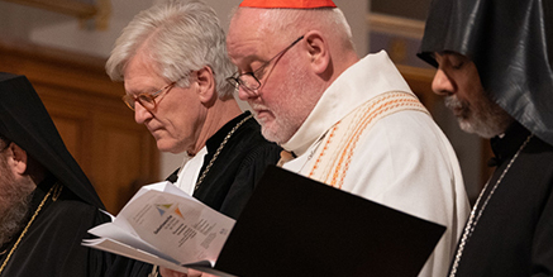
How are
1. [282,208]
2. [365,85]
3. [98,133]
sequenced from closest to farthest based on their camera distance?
[282,208], [365,85], [98,133]

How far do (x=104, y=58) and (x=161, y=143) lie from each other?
8.12m

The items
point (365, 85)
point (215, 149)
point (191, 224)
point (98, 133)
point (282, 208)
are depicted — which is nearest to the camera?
point (282, 208)

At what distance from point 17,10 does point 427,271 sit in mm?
10094

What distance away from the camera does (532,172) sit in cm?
449

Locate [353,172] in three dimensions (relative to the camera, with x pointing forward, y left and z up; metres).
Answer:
(5.64, -0.22, -0.10)

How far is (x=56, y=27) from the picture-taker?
50.7 feet

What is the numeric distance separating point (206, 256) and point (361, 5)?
1095 centimetres

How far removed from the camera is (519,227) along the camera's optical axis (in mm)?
4415

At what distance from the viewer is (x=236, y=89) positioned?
25.9 feet

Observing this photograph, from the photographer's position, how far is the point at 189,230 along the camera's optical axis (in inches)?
197

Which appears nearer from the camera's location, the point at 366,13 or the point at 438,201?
the point at 438,201

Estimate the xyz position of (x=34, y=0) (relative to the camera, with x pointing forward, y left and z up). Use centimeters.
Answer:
(1497, 185, 106)

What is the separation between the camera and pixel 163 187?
5.27 metres

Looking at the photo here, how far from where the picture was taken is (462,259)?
15.4 ft

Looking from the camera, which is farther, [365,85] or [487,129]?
[365,85]

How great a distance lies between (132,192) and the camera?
51.9ft

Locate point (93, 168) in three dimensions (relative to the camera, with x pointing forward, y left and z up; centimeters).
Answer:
(1584, 149, -25)

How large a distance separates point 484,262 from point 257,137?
3.08 m

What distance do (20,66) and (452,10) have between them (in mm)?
10809

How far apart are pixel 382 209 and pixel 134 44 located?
3904 mm

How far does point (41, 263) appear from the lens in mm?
8420

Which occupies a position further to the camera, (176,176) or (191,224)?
(176,176)
